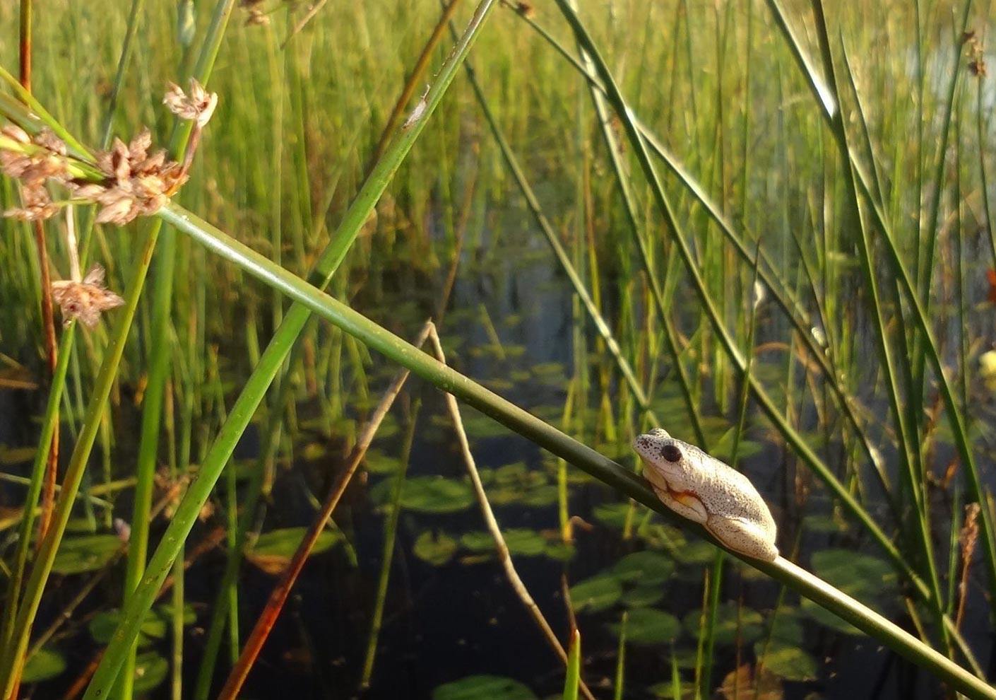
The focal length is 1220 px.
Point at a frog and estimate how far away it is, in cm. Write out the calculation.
Pixel: (708, 493)
Edges: (638, 437), (777, 551)
Size in the image = √((777 − 638)² + (551 − 437)²) = 180 px
Real size ≈ 2.7 cm
Depth = focal length × real size / size in the image = 1220 × 2.7 / 180 = 18.3 cm
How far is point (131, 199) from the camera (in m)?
0.125
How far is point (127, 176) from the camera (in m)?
0.126
